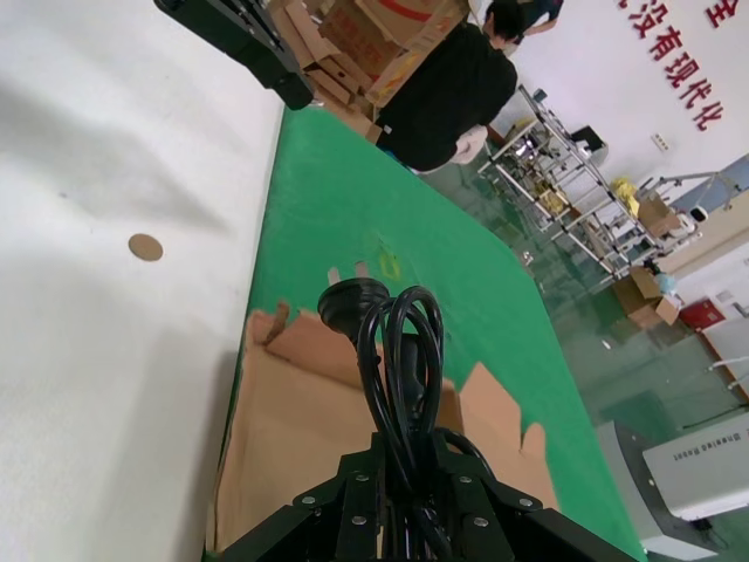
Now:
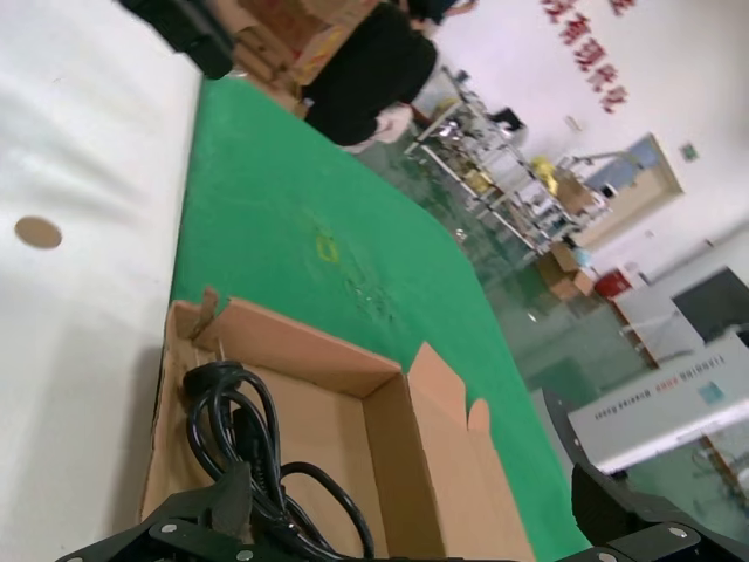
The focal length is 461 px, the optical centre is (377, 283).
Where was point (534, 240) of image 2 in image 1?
[612, 264]
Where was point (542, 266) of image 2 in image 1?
[620, 291]
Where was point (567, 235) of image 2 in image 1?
[649, 260]
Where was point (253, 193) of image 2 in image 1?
[325, 215]
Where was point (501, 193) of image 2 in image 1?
[578, 214]
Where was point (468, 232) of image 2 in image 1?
[540, 253]
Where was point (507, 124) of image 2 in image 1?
[586, 143]
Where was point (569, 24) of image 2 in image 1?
[659, 38]
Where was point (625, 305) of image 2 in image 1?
[716, 337]
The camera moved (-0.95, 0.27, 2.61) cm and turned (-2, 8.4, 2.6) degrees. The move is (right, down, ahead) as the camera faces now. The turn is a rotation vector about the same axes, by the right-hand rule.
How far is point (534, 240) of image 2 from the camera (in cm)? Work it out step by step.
In image 1: (612, 264)
Lens distortion: small
With the camera's turn undone = (612, 264) rotated by (2, -8.4, -2.6) degrees = (531, 241)
Disparity in x = 531 - 534 = -3 px, too small to triangulate
Estimated depth ≈ 553.0 cm
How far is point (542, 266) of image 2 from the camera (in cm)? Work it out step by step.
In image 1: (620, 291)
Lens distortion: small
With the camera's turn undone = (620, 291) rotated by (2, -8.4, -2.6) degrees = (539, 266)
Disparity in x = 539 - 542 = -3 px, too small to triangulate
Estimated depth ≈ 537.6 cm
